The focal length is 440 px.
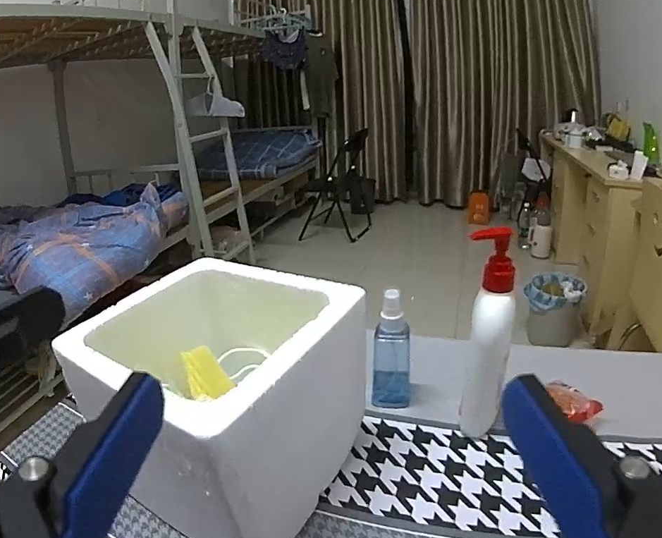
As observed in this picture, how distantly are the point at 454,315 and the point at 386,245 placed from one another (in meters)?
1.01

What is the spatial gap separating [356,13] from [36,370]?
3.57 metres

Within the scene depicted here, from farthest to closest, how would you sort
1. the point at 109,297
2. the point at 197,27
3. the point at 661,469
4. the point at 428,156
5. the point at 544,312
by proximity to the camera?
1. the point at 428,156
2. the point at 197,27
3. the point at 109,297
4. the point at 544,312
5. the point at 661,469

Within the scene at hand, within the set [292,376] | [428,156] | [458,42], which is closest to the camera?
[292,376]

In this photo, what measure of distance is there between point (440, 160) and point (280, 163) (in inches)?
55.62

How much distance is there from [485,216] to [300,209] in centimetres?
157.2

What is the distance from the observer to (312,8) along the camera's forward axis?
3.42m

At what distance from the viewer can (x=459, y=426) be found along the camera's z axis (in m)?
0.39

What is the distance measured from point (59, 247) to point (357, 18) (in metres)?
3.21

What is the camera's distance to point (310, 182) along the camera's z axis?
3658mm

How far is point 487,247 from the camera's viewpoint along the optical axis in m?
2.80

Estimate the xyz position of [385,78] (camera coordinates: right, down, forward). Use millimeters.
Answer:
(481, -1657, 3501)

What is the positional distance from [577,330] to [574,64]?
97.24 inches

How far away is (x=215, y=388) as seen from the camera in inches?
12.32

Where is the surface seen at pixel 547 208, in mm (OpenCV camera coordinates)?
(1487, -408, 2690)

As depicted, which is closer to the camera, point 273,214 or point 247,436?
point 247,436

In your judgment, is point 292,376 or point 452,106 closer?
point 292,376

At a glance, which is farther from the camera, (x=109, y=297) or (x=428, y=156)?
(x=428, y=156)

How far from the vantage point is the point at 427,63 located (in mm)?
3331

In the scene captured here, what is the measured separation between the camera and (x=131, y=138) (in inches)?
110.05

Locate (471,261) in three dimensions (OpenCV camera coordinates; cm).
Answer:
(87.3, -4.5, 260.0)

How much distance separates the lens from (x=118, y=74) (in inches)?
101.25

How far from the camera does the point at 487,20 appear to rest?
3034mm
